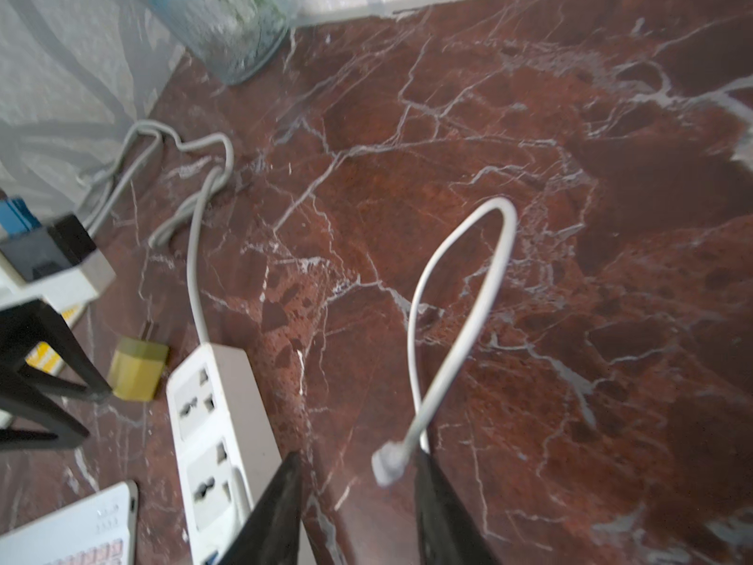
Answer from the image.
[INFO] the power strip near 227,452 distance (gripper tips) (m): 0.118
